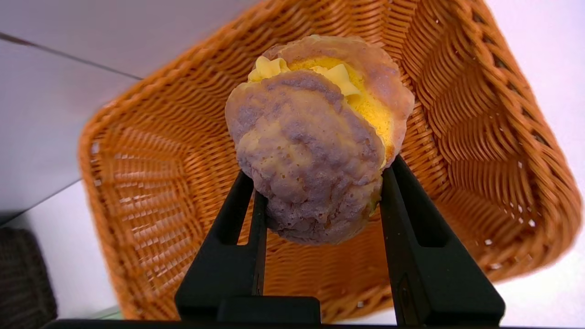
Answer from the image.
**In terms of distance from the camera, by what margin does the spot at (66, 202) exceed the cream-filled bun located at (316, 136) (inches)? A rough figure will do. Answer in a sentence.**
With the cream-filled bun located at (316, 136) set to zero depth, the spot at (66, 202) sits at 12 inches.

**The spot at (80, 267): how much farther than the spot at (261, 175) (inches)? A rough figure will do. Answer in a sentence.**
Relative to the spot at (261, 175), the spot at (80, 267) is further back by 11 inches.

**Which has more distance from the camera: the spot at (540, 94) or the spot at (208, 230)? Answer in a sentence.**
Between the spot at (208, 230) and the spot at (540, 94), the more distant from the lens is the spot at (208, 230).

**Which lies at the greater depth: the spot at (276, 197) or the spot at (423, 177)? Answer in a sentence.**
Seen from the camera, of the spot at (276, 197) and the spot at (423, 177) the further one is the spot at (423, 177).

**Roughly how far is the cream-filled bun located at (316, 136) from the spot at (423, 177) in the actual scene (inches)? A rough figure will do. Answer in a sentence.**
The direct distance between the cream-filled bun located at (316, 136) and the spot at (423, 177) works out to 7 inches.

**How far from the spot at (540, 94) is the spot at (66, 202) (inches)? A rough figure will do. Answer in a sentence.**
The spot at (66, 202) and the spot at (540, 94) are 20 inches apart.

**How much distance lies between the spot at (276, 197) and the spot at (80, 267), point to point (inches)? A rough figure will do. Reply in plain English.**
Straight-line distance, the spot at (276, 197) to the spot at (80, 267): 16 inches.

